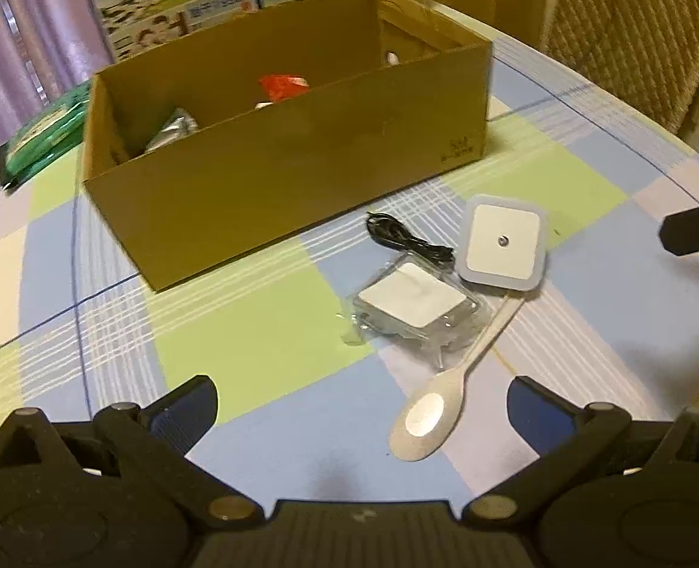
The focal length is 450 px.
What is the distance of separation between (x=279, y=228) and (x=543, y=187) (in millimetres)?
248

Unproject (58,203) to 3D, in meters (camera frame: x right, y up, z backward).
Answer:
(-0.357, 0.096, -0.456)

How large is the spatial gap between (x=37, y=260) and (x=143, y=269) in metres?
0.190

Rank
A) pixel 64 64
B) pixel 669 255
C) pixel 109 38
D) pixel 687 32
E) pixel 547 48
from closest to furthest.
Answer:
pixel 669 255 < pixel 109 38 < pixel 687 32 < pixel 547 48 < pixel 64 64

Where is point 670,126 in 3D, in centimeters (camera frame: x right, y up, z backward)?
(67.7, 33.0, -72.0)

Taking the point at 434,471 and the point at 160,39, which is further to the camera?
the point at 160,39

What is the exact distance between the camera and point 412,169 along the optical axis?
0.387 meters

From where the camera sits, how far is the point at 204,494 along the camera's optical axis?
64mm

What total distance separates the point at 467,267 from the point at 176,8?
0.502 meters

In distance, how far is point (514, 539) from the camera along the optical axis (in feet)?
0.171

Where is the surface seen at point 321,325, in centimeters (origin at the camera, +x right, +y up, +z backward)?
(-2.1, -3.0, -32.7)

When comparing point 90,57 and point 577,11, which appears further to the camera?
point 90,57

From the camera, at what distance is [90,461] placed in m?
0.081

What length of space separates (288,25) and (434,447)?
43.9cm

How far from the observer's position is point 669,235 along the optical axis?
0.523 ft

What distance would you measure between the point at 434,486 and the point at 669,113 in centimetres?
91.1

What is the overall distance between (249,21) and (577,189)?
38.0cm

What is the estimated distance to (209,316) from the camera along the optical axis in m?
0.342

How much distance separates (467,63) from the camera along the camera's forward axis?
0.321 m

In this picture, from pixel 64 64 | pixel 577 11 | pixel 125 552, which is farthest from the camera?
pixel 64 64

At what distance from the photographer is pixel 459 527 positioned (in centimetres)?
5.6

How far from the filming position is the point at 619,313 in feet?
0.980
